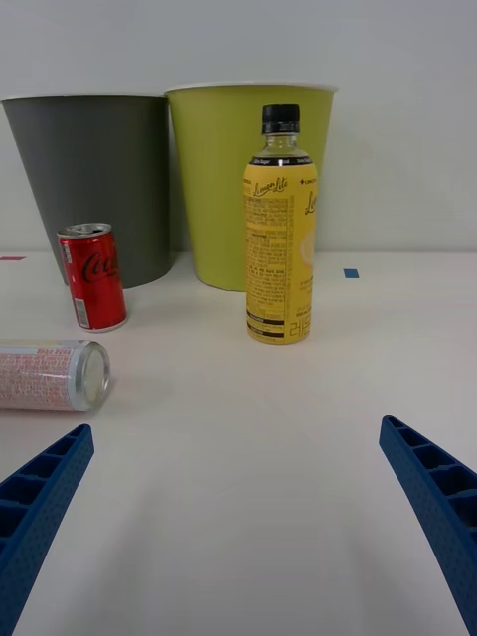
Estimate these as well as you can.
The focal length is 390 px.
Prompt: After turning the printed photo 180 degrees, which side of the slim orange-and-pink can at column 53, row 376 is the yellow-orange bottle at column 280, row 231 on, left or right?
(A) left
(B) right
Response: A

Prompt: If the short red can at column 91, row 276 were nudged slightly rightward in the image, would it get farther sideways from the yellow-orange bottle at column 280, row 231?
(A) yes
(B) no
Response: B

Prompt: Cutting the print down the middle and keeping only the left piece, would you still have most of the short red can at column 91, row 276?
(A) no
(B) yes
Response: B

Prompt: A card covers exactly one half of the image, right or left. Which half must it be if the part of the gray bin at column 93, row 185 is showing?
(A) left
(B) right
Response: B

